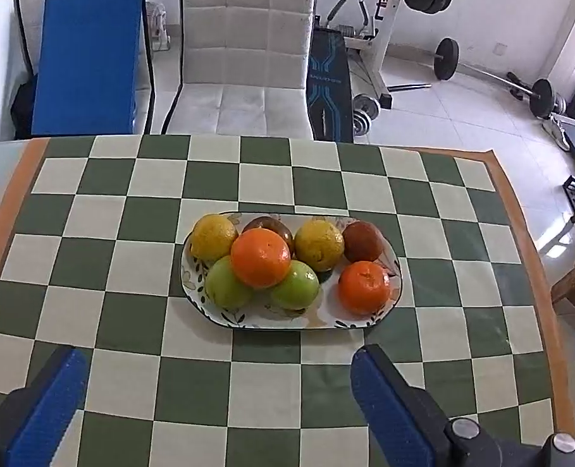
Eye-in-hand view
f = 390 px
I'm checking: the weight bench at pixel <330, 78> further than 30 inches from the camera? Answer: yep
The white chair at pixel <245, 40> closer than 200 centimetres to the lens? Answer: yep
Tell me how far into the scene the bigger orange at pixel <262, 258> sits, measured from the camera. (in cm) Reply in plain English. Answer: The camera is separated from the bigger orange at pixel <262, 258> by 36.9 centimetres.
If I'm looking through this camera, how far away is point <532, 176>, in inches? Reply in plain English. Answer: Point <532, 176> has a depth from the camera of 72.7 inches.
